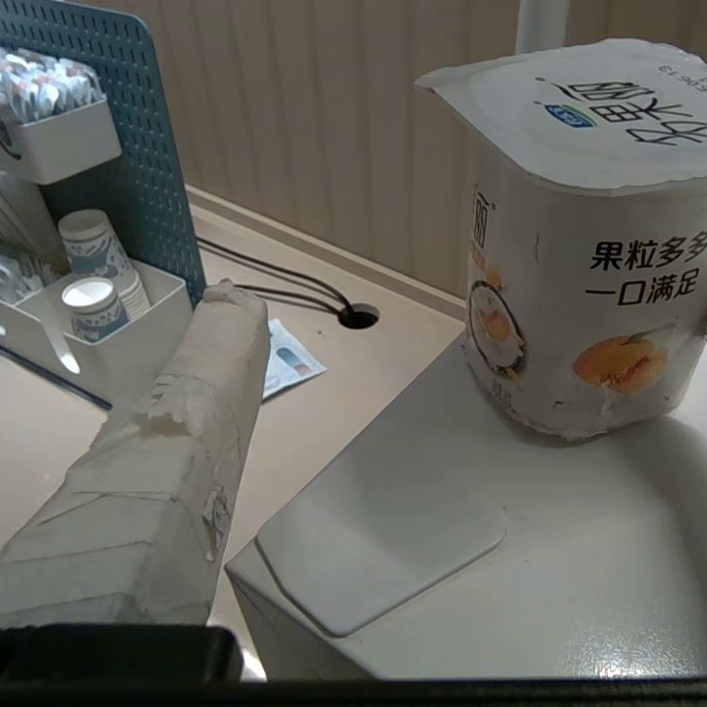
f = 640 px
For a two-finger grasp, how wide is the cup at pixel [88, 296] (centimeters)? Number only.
5.3
